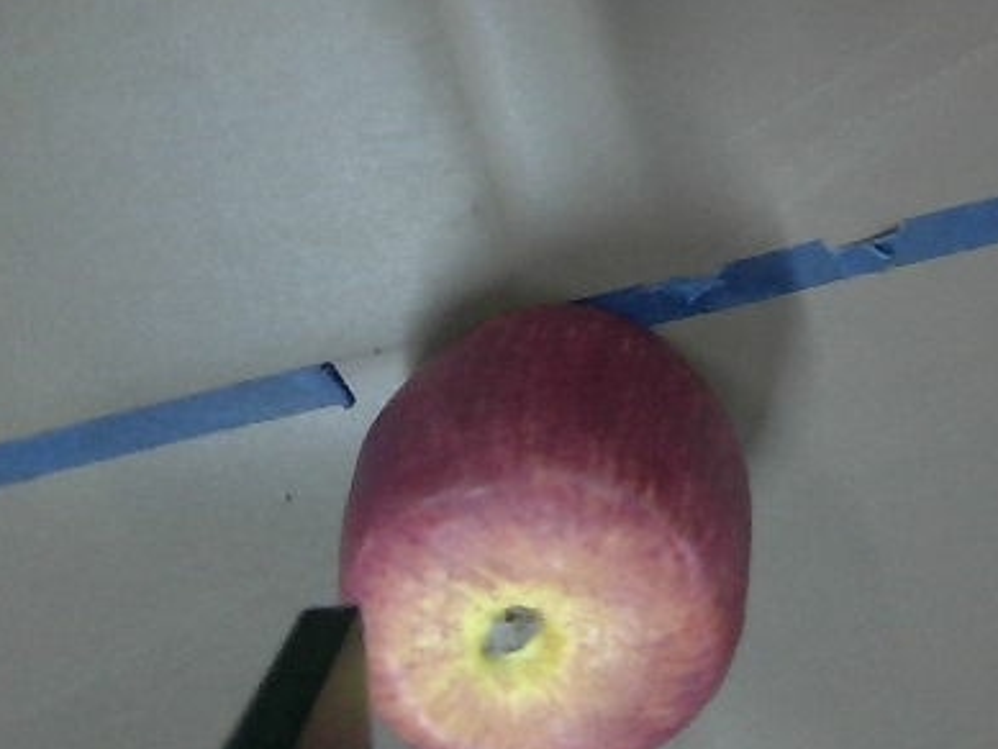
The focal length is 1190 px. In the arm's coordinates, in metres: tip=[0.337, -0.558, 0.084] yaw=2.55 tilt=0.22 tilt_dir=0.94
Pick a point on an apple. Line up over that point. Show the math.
Apple: at (545, 524)
Going straight down, the gripper lands at: (708, 476)
Offset right in the picture ≈ -0.026 m
Offset up in the picture ≈ 0.001 m
Picture right, in the arm's axes = (cos(yaw), sin(yaw)) = (cos(2.55), sin(2.55)) = (-0.830, 0.558)
Picture up, in the arm's axes = (-sin(yaw), cos(yaw)) = (-0.558, -0.830)
Move = offset right × picture right + offset up × picture up = -0.026 × (-0.830, 0.558) + 0.001 × (-0.558, -0.830) = (0.021, -0.015) m
Target = tip + move = (0.337, -0.558) + (0.021, -0.015) = (0.358, -0.573) m
Length of the move = √(0.021² + (-0.015)²) = 0.026 m
Lined up before moving (within 0.02 m)? 0.026 ≥ 0.02, so no
